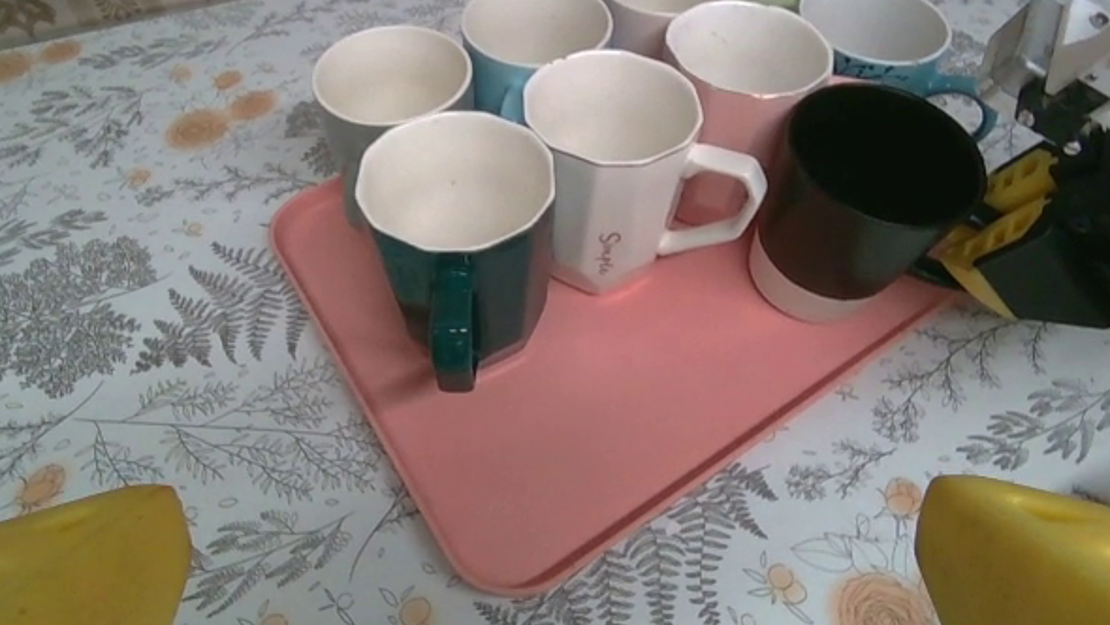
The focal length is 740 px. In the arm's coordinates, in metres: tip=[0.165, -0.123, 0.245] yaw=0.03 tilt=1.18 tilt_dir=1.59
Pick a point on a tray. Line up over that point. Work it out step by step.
Tray: at (640, 386)
Going straight down, the gripper lands: below the picture
Error right in the picture ≈ 0.054 m
Error up in the picture ≈ 0.155 m
Picture right, in the arm's axes = (cos(yaw), sin(yaw)) = (cos(0.03), sin(0.03)) = (1.000, 0.030)
Picture up, in the arm's axes = (-sin(yaw), cos(yaw)) = (-0.030, 1.000)
Move = error right × picture right + error up × picture up = 0.054 × (1.000, 0.030) + 0.155 × (-0.030, 1.000) = (0.049, 0.157) m
Goal = tip + move = (0.165, -0.123) + (0.049, 0.157) = (0.214, 0.034) m
Length of the move = √(0.049² + 0.157²) = 0.164 m
Lined up before moving (within 0.02 m)? 0.164 ≥ 0.02, so no
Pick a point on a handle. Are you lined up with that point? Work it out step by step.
Handle: at (452, 290)
Going straight down, the gripper lands: below the picture
Error right in the picture ≈ -0.032 m
Error up in the picture ≈ 0.138 m
Picture right, in the arm's axes = (cos(yaw), sin(yaw)) = (cos(0.03), sin(0.03)) = (1.000, 0.030)
Picture up, in the arm's axes = (-sin(yaw), cos(yaw)) = (-0.030, 1.000)
Move = error right × picture right + error up × picture up = -0.032 × (1.000, 0.030) + 0.138 × (-0.030, 1.000) = (-0.036, 0.137) m
Goal = tip + move = (0.165, -0.123) + (-0.036, 0.137) = (0.129, 0.014) m
Length of the move = √((-0.036)² + 0.137²) = 0.142 m
Lined up (within 0.02 m)? 0.142 ≥ 0.02, so no
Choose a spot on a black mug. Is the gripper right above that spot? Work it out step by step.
Black mug: at (879, 174)
Going straight down, the gripper lands: below the picture
Error right in the picture ≈ 0.174 m
Error up in the picture ≈ 0.238 m
Picture right, in the arm's axes = (cos(yaw), sin(yaw)) = (cos(0.03), sin(0.03)) = (1.000, 0.030)
Picture up, in the arm's axes = (-sin(yaw), cos(yaw)) = (-0.030, 1.000)
Move = error right × picture right + error up × picture up = 0.174 × (1.000, 0.030) + 0.238 × (-0.030, 1.000) = (0.167, 0.243) m
Goal = tip + move = (0.165, -0.123) + (0.167, 0.243) = (0.332, 0.120) m
Length of the move = √(0.167² + 0.243²) = 0.295 m
Lined up (within 0.02 m)? 0.295 ≥ 0.02, so no
